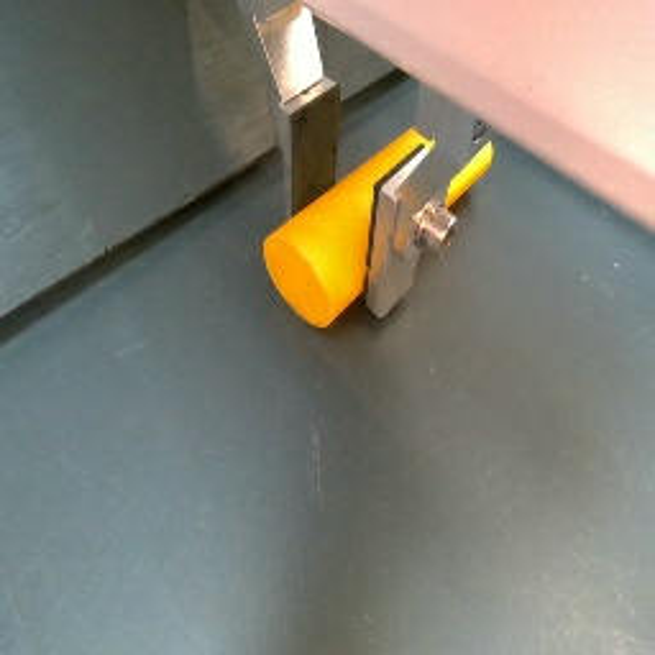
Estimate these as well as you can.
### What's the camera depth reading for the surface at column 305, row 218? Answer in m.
0.132 m.

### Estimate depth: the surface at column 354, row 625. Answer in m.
0.098 m.

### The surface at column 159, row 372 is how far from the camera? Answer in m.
0.130 m.

